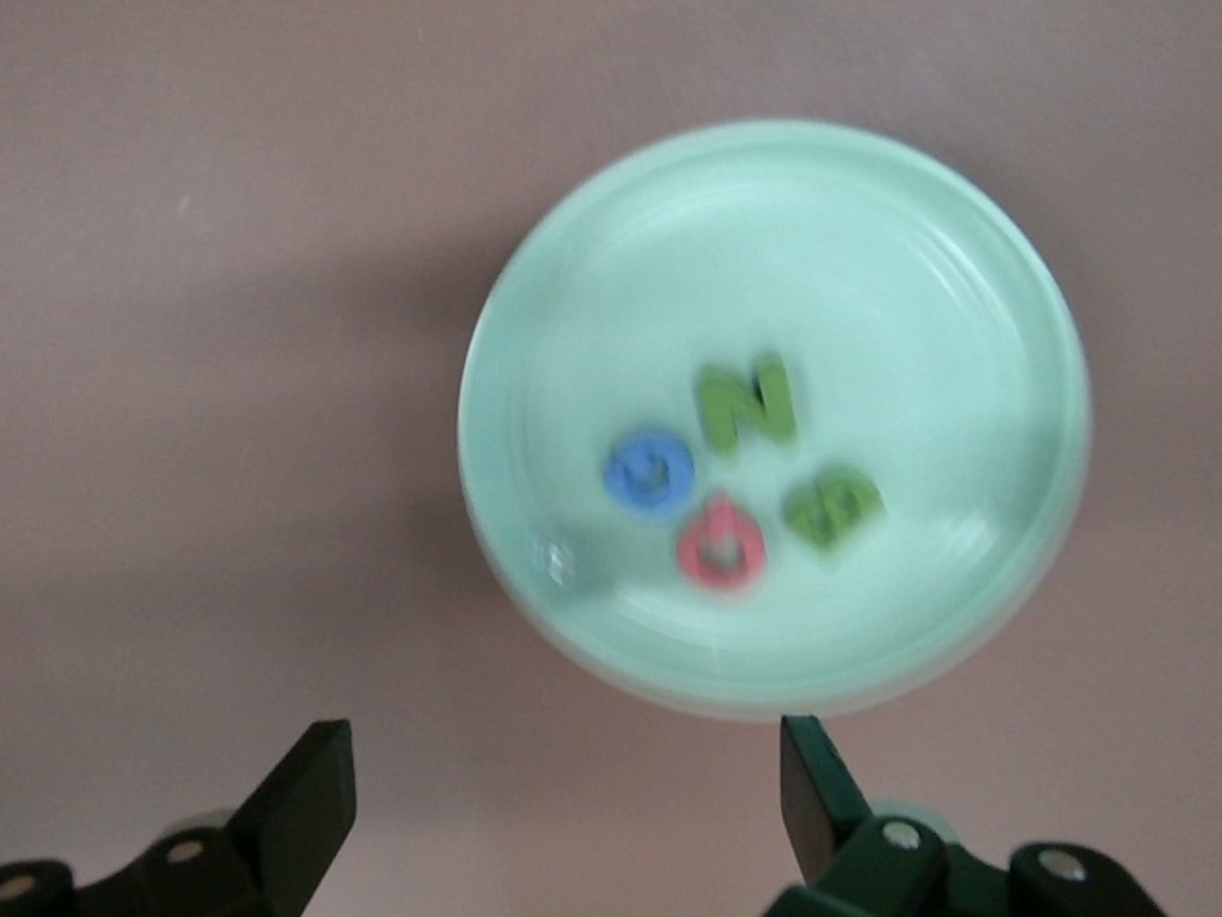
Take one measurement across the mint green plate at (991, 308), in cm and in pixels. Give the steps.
True size: about 20.0 cm
Opposite edges: (486, 551), (1058, 291)
Size in pixels = sqrt((1058 - 486)^2 + (551 - 291)^2) = 628 px
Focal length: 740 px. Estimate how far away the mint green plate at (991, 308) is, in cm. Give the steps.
Distance = focal length * true size / size in pixels = 740 * 20.0 / 628 = 23.6 cm
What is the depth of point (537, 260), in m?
0.232
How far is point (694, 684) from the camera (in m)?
0.280
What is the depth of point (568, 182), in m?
0.242
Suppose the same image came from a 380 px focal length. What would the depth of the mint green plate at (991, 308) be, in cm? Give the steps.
Distance = focal length * true size / size in pixels = 380 * 20.0 / 628 = 12.1 cm
